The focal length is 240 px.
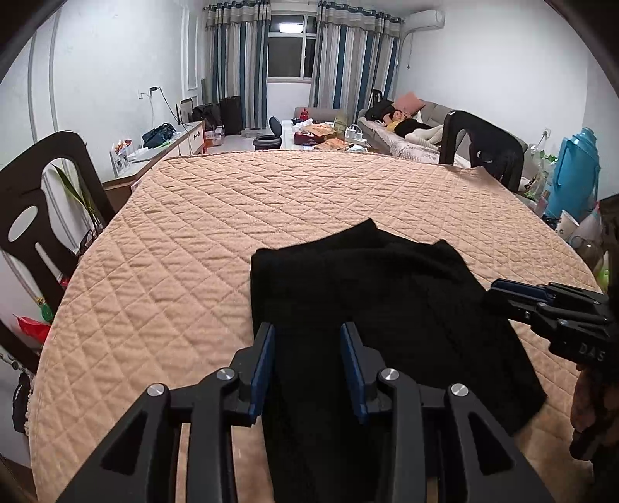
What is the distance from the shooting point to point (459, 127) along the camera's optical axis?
1.508ft

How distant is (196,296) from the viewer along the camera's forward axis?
186mm

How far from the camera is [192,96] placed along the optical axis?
2567 mm

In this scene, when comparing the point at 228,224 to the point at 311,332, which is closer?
the point at 311,332

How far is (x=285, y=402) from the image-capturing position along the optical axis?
112 mm

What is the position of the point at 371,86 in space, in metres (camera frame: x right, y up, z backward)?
(1.138, 3.103, -3.152)

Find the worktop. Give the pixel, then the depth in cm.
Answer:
(201, 201), 29.5 cm

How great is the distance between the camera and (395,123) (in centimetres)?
241.1

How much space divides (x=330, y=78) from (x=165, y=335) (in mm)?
4352

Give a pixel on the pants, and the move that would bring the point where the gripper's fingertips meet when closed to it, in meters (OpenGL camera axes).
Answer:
(360,294), offset (0.037, 0.016, -0.027)

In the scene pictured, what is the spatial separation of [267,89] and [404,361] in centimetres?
430.1

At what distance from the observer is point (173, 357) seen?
0.475 ft

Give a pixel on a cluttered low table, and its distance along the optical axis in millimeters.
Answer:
(321, 136), 1375 millimeters

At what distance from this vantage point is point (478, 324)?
0.145m

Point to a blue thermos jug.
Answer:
(577, 174)

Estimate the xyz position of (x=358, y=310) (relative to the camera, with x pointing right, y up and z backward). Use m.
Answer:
(0.034, -0.029, -0.151)

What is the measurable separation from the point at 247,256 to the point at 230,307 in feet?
0.192

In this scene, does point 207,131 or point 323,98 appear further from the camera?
point 323,98

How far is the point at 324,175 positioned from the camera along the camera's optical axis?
1.210ft

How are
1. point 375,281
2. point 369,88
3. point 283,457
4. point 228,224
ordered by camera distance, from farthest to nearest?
point 369,88, point 228,224, point 375,281, point 283,457

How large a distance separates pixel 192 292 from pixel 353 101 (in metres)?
4.364
